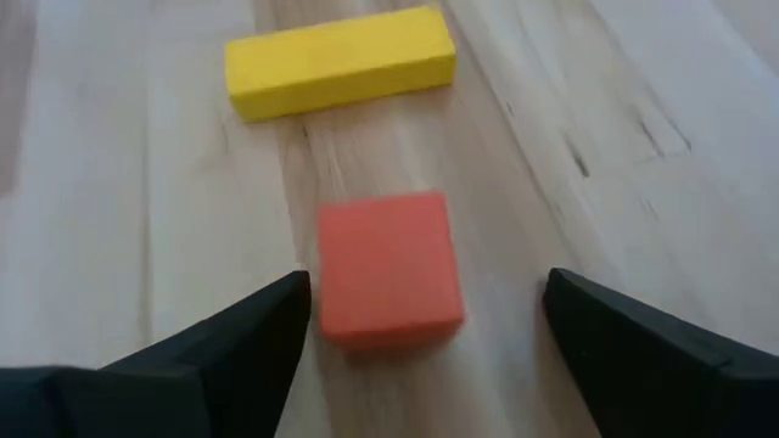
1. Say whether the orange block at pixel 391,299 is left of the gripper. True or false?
true
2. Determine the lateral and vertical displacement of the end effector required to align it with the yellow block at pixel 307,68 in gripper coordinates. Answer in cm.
You'd move 3.9 centimeters left and 5.7 centimeters up.
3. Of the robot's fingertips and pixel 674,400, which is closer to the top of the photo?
The robot's fingertips are nearer the top of the photo than pixel 674,400.
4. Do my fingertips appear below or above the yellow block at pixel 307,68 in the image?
In the image, the fingertips are below the yellow block at pixel 307,68.
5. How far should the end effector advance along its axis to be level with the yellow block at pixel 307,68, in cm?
Around 4.0 centimeters forward.
